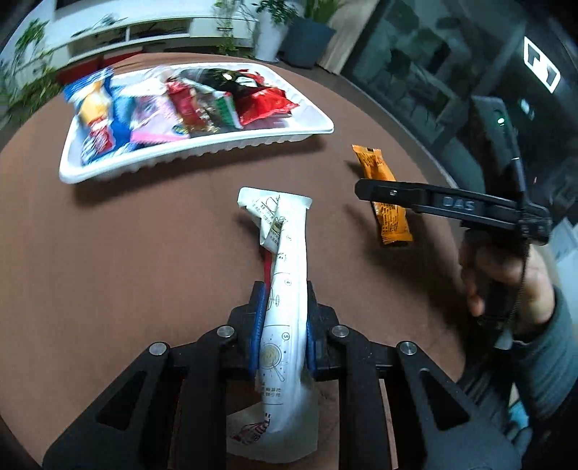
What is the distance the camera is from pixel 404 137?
2091 mm

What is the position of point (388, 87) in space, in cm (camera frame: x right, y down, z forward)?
(143.9, -197.9, 234.1)

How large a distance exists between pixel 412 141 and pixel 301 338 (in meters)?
2.771

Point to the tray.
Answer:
(202,150)

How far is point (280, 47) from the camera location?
6.542 feet

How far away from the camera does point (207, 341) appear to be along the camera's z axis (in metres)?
0.067

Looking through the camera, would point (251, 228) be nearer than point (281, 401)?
No

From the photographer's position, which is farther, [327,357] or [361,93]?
[361,93]

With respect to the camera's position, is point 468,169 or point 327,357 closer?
point 327,357

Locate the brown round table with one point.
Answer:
(126, 253)

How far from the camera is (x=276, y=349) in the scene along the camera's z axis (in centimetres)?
7.4

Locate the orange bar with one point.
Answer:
[394,223]

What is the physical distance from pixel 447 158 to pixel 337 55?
6.401 ft

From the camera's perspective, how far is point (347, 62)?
243.7 cm

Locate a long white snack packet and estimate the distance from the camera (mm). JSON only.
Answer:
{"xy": [287, 289], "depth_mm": 91}

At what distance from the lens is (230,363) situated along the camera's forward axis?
61 mm

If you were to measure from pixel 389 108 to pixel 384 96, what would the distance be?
0.637 feet

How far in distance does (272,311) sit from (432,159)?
287.1 cm

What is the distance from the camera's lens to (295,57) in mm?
2065

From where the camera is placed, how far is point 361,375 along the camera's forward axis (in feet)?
0.171

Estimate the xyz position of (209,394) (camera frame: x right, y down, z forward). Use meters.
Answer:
(-0.020, 0.044, 0.046)

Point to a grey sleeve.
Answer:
[547,360]
